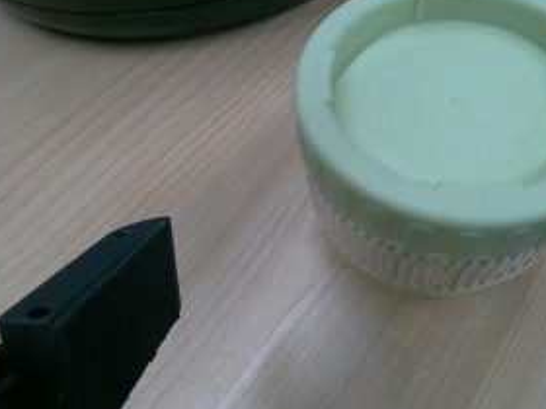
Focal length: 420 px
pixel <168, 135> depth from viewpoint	7.8in
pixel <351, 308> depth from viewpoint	5.7in
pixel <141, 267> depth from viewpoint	3.1in
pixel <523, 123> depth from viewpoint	3.8in
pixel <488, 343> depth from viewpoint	5.2in
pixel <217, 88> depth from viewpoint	8.2in
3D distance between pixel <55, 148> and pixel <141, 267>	6.0in
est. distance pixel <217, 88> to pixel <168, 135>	1.3in
